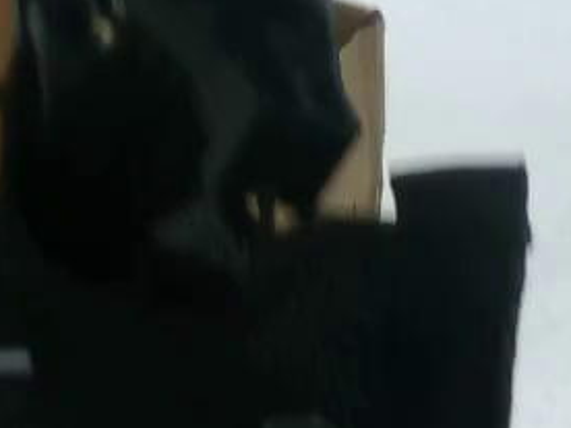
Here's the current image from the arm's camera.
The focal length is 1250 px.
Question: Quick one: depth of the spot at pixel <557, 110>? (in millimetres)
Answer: 732 millimetres

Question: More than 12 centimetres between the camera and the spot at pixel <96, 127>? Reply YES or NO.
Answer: YES

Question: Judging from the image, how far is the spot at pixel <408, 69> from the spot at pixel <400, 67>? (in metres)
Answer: 0.006 metres

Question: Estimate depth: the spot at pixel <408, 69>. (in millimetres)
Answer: 778 millimetres

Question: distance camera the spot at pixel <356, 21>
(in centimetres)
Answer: 57.9 centimetres

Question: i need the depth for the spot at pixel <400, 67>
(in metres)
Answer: 0.781 metres

